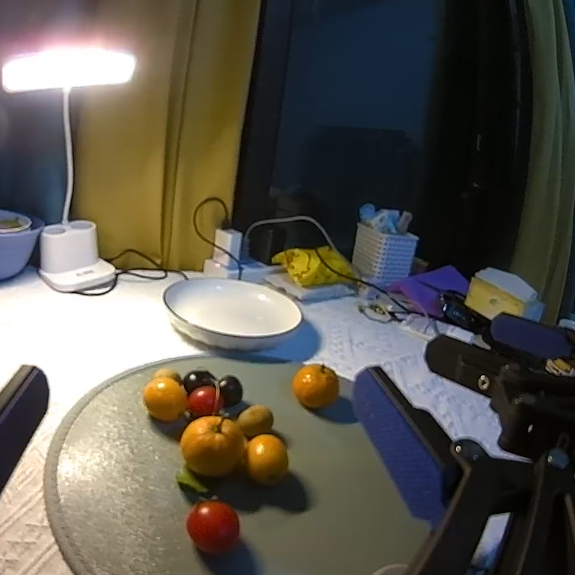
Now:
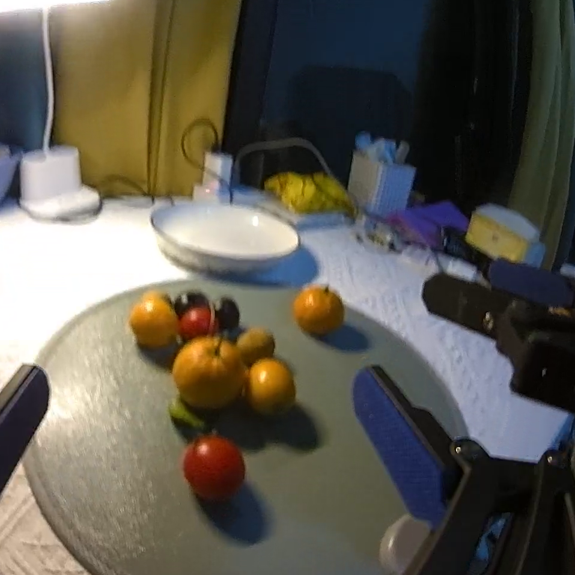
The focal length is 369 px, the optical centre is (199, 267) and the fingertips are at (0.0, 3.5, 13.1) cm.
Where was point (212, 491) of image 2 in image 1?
[212, 546]
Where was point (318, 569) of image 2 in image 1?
out of view
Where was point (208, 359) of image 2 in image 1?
[212, 434]
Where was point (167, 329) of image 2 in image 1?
[176, 406]
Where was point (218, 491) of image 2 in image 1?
[216, 546]
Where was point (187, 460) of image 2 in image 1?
[191, 519]
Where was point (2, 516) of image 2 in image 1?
[28, 559]
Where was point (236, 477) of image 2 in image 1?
[232, 534]
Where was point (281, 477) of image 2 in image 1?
[273, 534]
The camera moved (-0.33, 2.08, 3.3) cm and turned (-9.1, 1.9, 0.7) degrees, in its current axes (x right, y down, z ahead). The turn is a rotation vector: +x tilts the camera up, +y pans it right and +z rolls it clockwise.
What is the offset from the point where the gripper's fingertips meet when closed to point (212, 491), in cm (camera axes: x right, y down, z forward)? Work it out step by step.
In image 1: (212, 546)
Lens distortion: too large to triangulate
Estimated depth ~ 14.6 cm
Right of the camera ~ 0.6 cm
Down from the camera ~ 10.2 cm
Offset = (right, down, depth) - fingertips = (0.6, 10.2, 14.6) - (0.0, 3.5, 13.1) = (0.6, 6.7, 1.5) cm
Between the fingers? no
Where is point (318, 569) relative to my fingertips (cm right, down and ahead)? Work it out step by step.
In image 1: out of view, so can't triangulate
Estimated depth ~ 12.2 cm
Right of the camera ~ 5.6 cm
Down from the camera ~ 14.1 cm
Offset = (right, down, depth) - fingertips = (5.6, 14.1, 12.2) - (0.0, 3.5, 13.1) = (5.6, 10.6, -0.9) cm
Between the fingers? no
